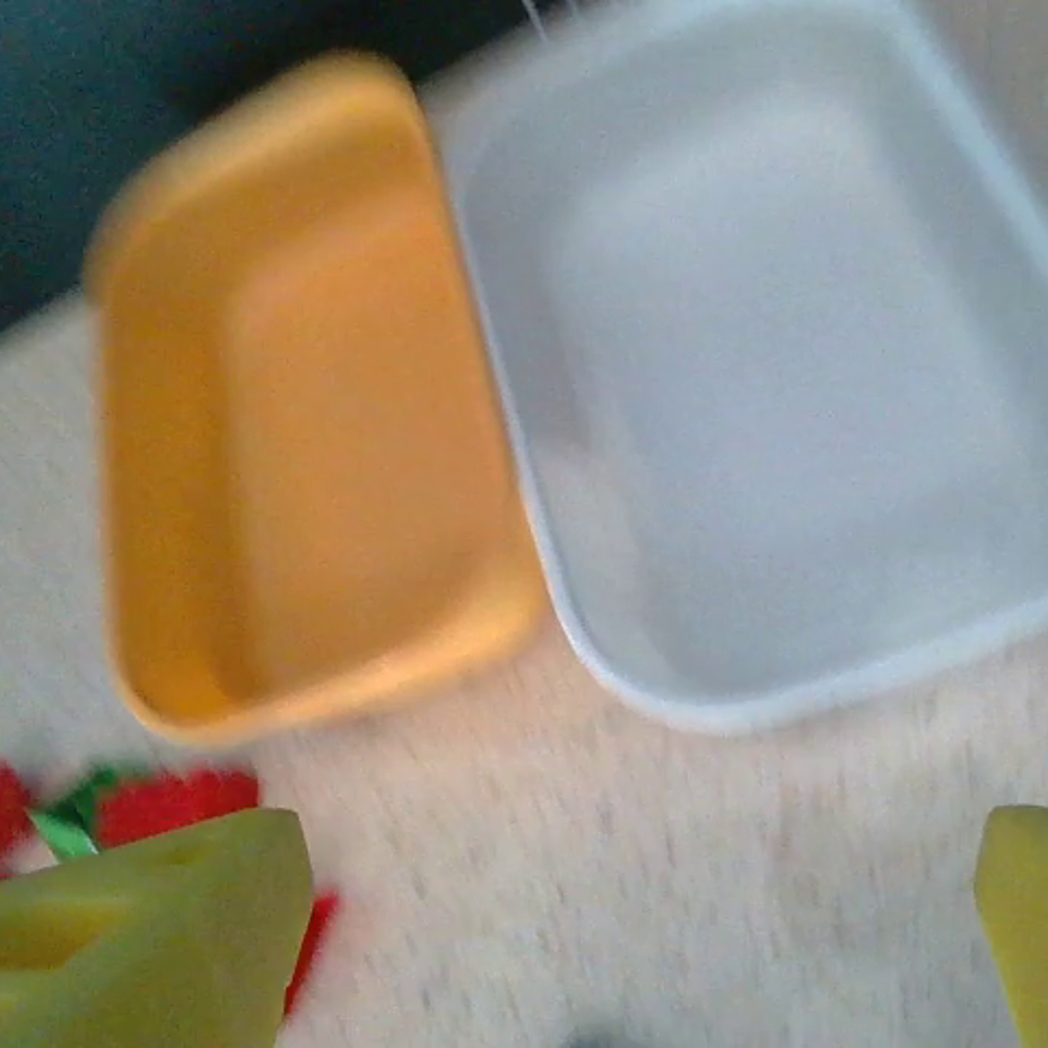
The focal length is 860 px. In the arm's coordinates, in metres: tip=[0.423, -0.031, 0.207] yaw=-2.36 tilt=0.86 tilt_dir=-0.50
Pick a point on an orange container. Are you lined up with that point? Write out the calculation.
Orange container: at (322, 544)
Going straight down, the gripper lands at: (836, 845)
Error right in the image: about -0.198 m
Error up in the image: about 0.119 m
Image right, in the arm's axes = (cos(yaw), sin(yaw)) = (cos(-2.36), sin(-2.36)) = (-0.710, -0.704)
Image up, in the arm's axes = (-sin(yaw), cos(yaw)) = (0.704, -0.710)
Move = error right * image right + error up * image up = -0.198 * (-0.710, -0.704) + 0.119 * (0.704, -0.710) = (0.224, 0.055) m
Target = tip + move = (0.423, -0.031) + (0.224, 0.055) = (0.647, 0.024) m
Distance to move = sqrt(0.224^2 + 0.055^2) = 0.231 m
Lined up (within 0.02 m)? 0.231 >= 0.02, so no
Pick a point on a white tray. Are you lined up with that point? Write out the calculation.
White tray: at (835, 415)
Going straight down, the gripper lands at: (836, 845)
Error right in the image: about 0.013 m
Error up in the image: about 0.144 m
Image right, in the arm's axes = (cos(yaw), sin(yaw)) = (cos(-2.36), sin(-2.36)) = (-0.710, -0.704)
Image up, in the arm's axes = (-sin(yaw), cos(yaw)) = (0.704, -0.710)
Move = error right * image right + error up * image up = 0.013 * (-0.710, -0.704) + 0.144 * (0.704, -0.710) = (0.092, -0.111) m
Target = tip + move = (0.423, -0.031) + (0.092, -0.111) = (0.515, -0.142) m
Distance to move = sqrt(0.092^2 + (-0.111)^2) = 0.144 m
Lined up (within 0.02 m)? 0.144 >= 0.02, so no
